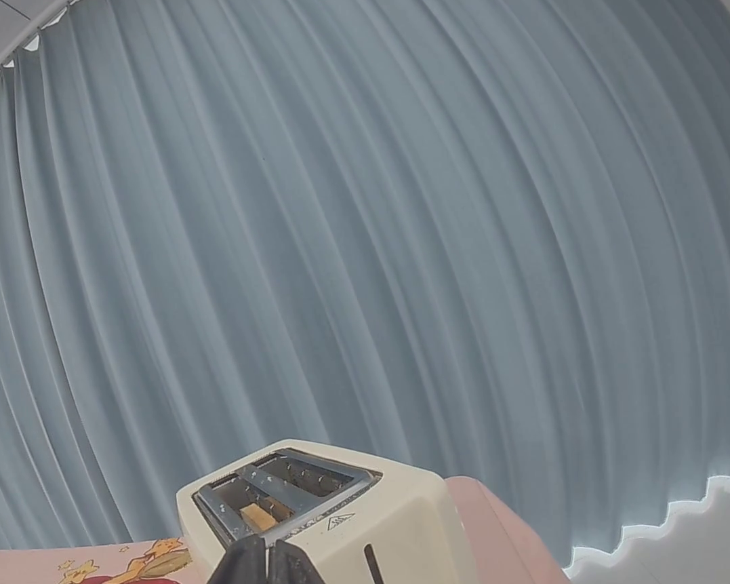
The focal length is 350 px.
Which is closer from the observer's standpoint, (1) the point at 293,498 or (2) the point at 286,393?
(1) the point at 293,498

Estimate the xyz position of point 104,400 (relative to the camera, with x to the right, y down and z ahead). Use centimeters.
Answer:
(-88.3, 35.1, 94.6)

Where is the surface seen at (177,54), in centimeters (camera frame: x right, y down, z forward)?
(-57.6, -85.5, 100.9)

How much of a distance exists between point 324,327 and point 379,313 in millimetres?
159

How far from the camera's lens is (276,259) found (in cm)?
97.5

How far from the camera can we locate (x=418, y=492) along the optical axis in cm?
15.4

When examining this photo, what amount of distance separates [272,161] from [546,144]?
0.79 metres

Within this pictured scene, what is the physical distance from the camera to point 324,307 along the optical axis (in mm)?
988

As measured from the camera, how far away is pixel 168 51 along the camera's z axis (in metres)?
1.05

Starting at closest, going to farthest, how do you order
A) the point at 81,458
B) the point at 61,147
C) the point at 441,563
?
the point at 441,563
the point at 81,458
the point at 61,147

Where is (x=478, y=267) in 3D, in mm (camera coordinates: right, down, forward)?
(306, -70, 971)

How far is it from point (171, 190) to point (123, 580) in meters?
1.03

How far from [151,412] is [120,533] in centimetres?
55.0

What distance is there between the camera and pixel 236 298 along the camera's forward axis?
96.1 centimetres

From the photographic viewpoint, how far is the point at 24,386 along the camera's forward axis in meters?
0.94

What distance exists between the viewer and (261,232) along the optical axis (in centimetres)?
97.7

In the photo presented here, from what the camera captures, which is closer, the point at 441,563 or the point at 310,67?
the point at 441,563

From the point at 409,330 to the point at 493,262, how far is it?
0.954 feet

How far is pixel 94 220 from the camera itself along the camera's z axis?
3.240ft

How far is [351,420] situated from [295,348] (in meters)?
0.25

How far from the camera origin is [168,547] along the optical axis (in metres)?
0.41

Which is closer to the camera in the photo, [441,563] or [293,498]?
[441,563]

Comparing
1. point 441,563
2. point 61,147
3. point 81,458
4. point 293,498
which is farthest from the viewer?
point 61,147
